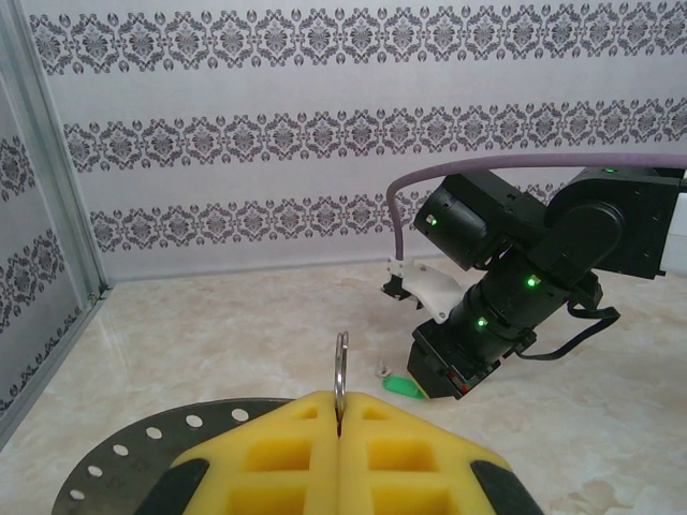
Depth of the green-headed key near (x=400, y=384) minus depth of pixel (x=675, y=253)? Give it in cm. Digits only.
21.4
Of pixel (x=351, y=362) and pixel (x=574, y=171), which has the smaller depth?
pixel (x=351, y=362)
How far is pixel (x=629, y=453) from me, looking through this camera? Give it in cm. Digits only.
36.9
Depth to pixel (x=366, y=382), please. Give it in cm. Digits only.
45.7
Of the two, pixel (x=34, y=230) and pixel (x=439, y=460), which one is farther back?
pixel (x=34, y=230)
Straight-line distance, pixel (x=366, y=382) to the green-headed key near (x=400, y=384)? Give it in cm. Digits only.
3.7
